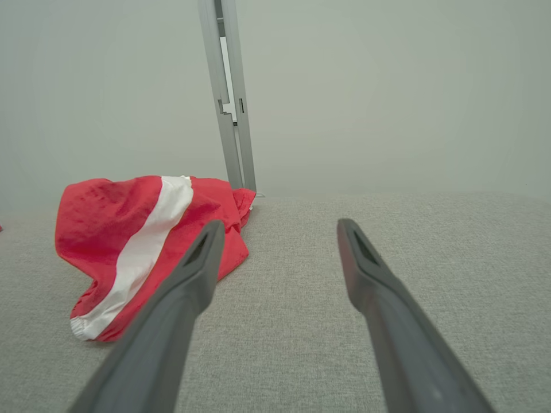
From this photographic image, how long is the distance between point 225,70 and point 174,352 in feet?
2.36

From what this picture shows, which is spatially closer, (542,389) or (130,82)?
(542,389)

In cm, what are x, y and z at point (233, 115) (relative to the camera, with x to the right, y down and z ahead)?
(-10.6, -23.4, 72.3)

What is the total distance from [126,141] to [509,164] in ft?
3.31

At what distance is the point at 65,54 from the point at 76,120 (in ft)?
0.54

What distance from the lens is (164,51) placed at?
66.3cm

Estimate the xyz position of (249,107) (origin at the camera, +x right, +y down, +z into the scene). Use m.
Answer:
(-0.064, -0.248, 0.707)

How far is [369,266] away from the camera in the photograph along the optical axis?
84 mm

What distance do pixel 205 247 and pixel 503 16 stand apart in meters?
0.81

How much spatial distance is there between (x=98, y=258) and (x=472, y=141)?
810 mm

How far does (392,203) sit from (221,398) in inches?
13.74

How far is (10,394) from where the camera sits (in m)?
0.21

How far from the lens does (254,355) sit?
225 mm

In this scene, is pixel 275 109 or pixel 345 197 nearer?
pixel 345 197

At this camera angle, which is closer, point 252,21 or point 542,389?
point 542,389

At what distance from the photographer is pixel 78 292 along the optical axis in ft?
0.98

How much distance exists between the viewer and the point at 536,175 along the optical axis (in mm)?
719

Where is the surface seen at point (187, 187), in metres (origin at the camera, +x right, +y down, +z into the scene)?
(-0.103, -0.022, 0.330)

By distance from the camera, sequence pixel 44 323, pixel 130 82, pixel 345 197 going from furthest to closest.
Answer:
pixel 130 82 > pixel 345 197 > pixel 44 323

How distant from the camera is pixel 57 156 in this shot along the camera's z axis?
81.1cm

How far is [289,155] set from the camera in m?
0.75

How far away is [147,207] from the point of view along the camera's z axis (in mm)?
277

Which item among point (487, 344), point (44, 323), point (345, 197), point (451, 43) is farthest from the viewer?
point (451, 43)
